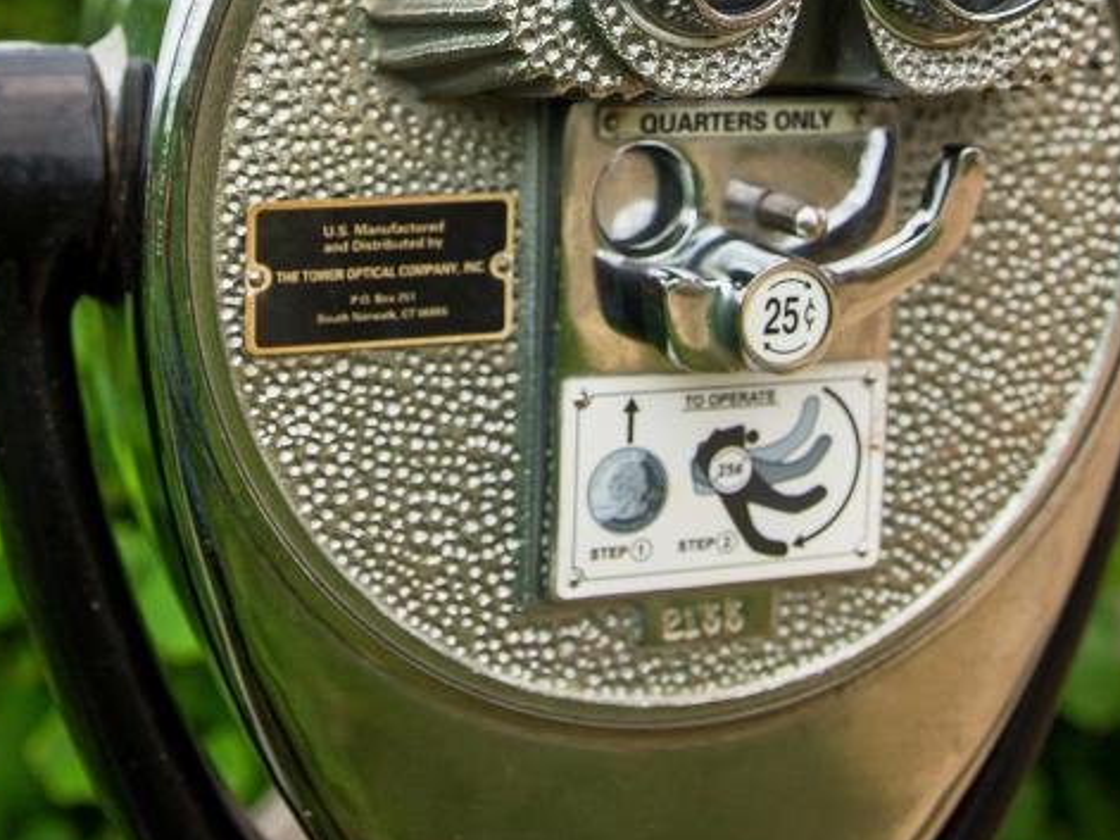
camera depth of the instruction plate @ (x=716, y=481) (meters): 0.739
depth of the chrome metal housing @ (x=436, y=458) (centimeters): 71.1
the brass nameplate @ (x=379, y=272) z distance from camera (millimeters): 699
